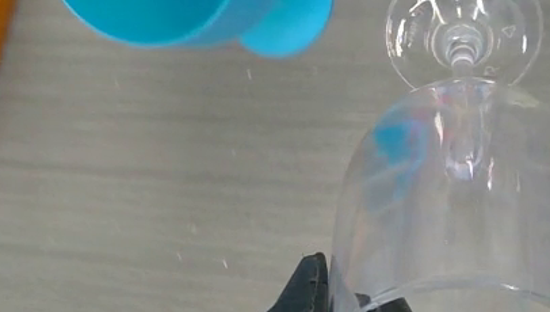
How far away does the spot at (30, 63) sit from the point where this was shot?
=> 45 centimetres
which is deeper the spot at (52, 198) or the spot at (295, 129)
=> the spot at (52, 198)
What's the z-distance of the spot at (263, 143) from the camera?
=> 40 centimetres
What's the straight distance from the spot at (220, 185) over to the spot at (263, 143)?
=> 4 centimetres
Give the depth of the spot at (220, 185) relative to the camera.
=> 41 centimetres
